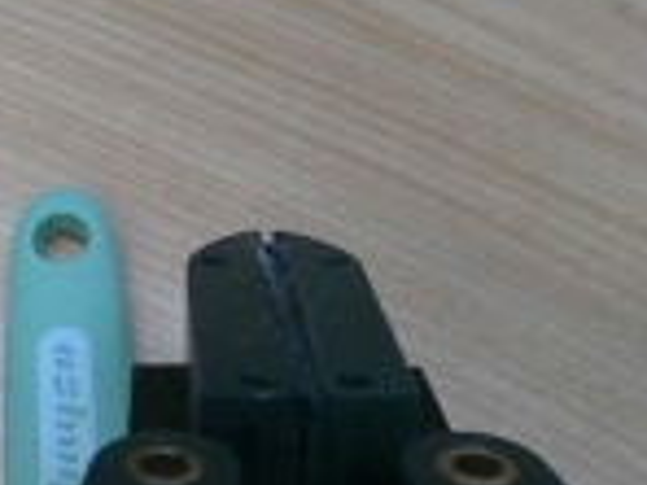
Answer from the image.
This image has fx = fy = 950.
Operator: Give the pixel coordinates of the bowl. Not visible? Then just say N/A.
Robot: N/A
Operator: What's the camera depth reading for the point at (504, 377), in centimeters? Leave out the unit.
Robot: 13.8
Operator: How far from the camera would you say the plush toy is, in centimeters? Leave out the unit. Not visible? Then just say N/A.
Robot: N/A
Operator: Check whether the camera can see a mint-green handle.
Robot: yes
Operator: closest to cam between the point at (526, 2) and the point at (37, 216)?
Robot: point at (37, 216)
